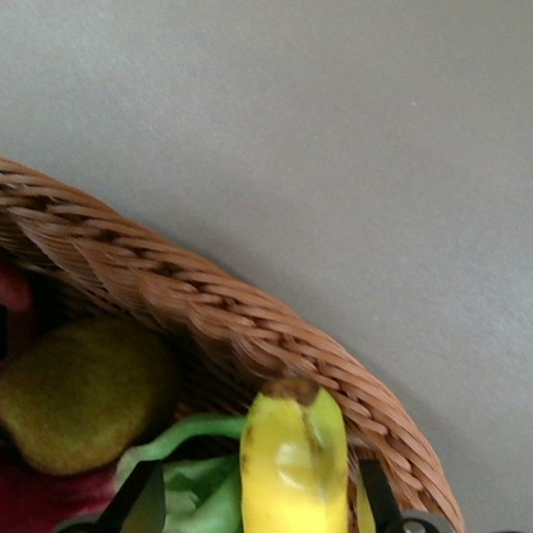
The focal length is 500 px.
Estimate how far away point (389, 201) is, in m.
0.23
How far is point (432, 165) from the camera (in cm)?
22.3
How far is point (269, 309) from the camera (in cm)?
17.1
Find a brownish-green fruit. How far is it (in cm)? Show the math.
Location: (86, 395)
Edge pixels: (48, 334), (126, 448)
Span in pixels = √((126 − 48)² + (448 − 334)²) = 138 px
Physical span ≈ 5.5 cm
Distance = focal length × physical span / span in pixels = 500 × 5.5 / 138 = 19.9 cm
